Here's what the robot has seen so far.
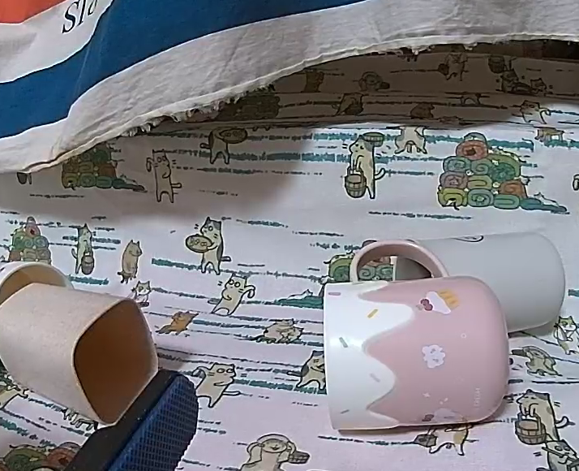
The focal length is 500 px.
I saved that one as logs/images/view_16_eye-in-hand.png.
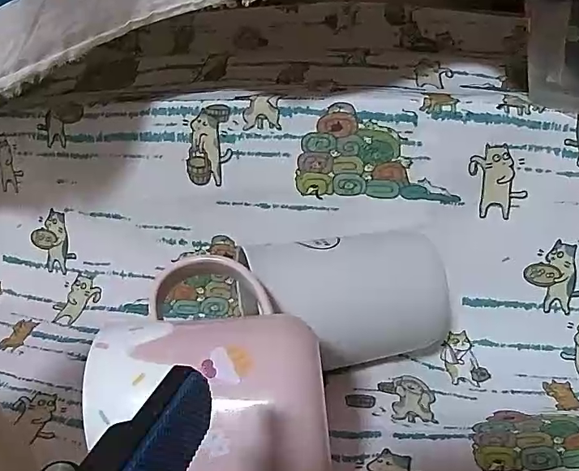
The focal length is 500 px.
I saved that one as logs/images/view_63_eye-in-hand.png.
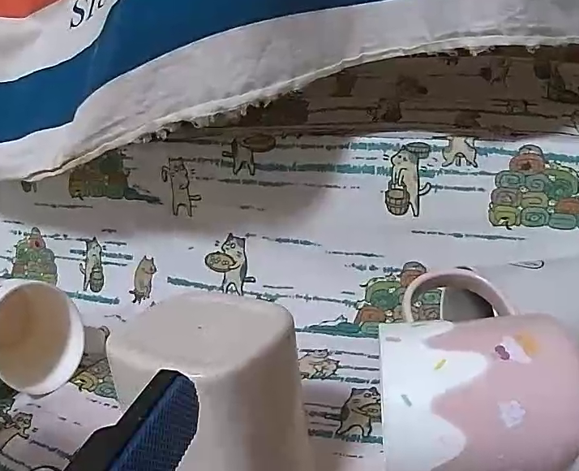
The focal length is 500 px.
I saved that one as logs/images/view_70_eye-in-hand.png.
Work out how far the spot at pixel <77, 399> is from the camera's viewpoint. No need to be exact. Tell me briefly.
Approximately 31 cm.
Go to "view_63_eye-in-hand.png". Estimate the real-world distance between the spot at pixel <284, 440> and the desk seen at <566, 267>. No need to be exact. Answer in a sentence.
I get 24 cm.
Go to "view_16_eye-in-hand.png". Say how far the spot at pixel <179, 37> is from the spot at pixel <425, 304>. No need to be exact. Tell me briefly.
24 cm or so.
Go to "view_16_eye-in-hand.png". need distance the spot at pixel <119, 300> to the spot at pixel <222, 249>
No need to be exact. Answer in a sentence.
I'd say 19 cm.
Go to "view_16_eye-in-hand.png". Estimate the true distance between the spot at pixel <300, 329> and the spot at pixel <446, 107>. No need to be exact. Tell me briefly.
approx 25 cm
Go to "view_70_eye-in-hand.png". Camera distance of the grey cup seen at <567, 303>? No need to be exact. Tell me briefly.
About 27 cm.
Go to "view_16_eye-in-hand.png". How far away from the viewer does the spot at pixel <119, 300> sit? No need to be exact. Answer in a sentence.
It's about 29 cm away.
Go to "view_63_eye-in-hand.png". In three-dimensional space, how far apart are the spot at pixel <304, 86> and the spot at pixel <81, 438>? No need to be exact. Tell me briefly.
~28 cm
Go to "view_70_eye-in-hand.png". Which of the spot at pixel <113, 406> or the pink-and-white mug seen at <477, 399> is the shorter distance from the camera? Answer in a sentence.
The pink-and-white mug seen at <477, 399> sits closer.
